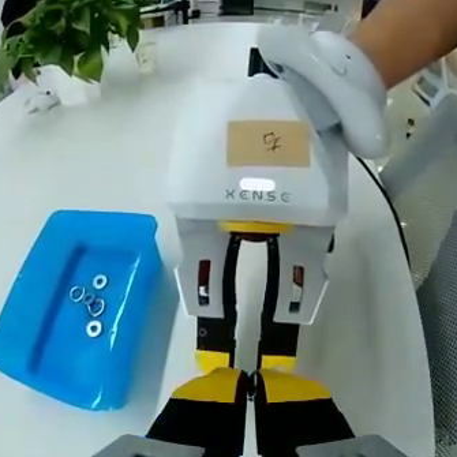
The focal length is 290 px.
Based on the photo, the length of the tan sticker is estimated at 2.5 centimetres.
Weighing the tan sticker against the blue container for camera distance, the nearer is the tan sticker.
